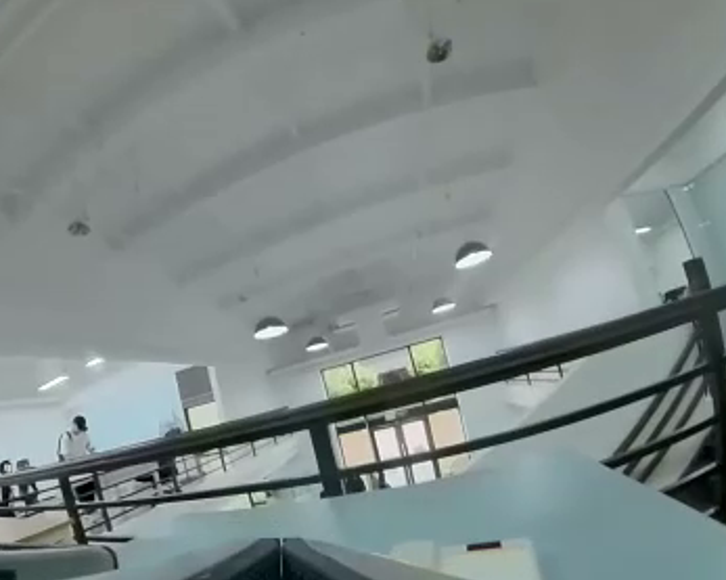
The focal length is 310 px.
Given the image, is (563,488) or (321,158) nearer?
(563,488)

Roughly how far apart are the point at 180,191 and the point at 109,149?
1059 millimetres

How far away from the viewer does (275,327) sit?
183.18 inches

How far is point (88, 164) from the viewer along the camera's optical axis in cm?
248.4

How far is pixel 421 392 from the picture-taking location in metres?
0.890

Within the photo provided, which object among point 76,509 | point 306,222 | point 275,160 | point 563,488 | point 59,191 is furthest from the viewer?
point 306,222

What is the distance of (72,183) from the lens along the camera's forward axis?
99.16 inches

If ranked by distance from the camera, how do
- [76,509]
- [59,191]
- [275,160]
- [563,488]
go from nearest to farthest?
[563,488]
[76,509]
[59,191]
[275,160]

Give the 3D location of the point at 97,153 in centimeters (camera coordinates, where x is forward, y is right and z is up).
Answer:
(245.5, -244.9, 152.7)

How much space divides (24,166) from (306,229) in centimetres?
380.9

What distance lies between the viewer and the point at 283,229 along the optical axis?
5031 millimetres

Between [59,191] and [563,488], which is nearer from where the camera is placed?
[563,488]

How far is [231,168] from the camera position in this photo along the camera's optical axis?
359.5 cm

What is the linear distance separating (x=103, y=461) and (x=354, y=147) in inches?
161.12

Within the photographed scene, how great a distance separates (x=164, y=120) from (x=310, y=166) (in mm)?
1847

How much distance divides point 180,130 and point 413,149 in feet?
9.192

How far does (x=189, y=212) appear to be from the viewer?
12.706ft

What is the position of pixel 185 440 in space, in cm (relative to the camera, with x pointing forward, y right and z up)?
(91.6, -63.1, -52.1)

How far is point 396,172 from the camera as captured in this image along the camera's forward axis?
182.58 inches

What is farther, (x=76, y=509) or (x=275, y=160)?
(x=275, y=160)

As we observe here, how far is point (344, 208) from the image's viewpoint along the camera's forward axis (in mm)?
5068

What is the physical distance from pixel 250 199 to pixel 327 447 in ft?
13.071

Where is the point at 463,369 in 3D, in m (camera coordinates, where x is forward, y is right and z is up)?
(0.901, 0.295, -0.217)
